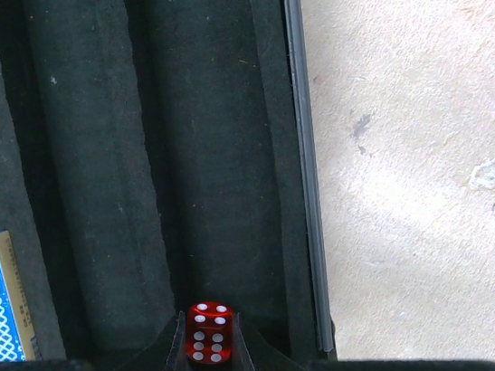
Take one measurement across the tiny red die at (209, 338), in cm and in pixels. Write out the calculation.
Real size ~ 2.3 cm
Edges: (209, 301), (209, 364)
Size in pixels = 364 - 301 = 63 px
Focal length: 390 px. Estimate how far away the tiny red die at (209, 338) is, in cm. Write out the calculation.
Depth = focal length * real size / size in pixels = 390 * 2.3 / 63 = 14.2 cm
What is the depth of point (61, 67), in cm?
16.0
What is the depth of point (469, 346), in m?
0.187
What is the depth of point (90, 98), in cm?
16.1
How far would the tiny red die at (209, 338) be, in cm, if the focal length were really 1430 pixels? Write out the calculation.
Depth = focal length * real size / size in pixels = 1430 * 2.3 / 63 = 52.2 cm
